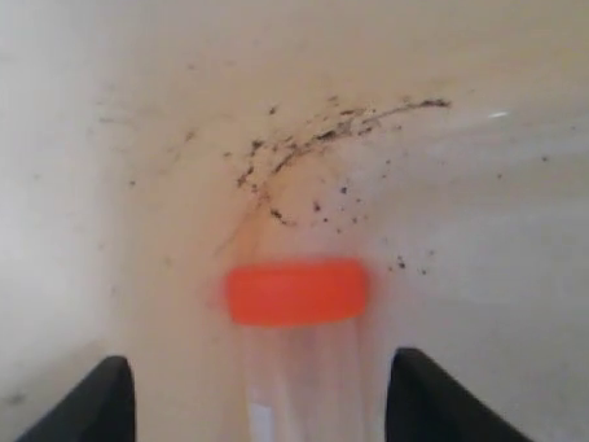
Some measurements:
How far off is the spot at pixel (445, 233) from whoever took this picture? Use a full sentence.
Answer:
The range from the camera to the spot at pixel (445, 233) is 15 centimetres.
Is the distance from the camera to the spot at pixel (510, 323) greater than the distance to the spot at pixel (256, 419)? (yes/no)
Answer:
no
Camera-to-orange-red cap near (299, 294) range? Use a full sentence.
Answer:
From the viewpoint of this photo, the orange-red cap near (299, 294) is 15 centimetres away.
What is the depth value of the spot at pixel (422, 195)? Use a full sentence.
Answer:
The spot at pixel (422, 195) sits 15 centimetres from the camera.
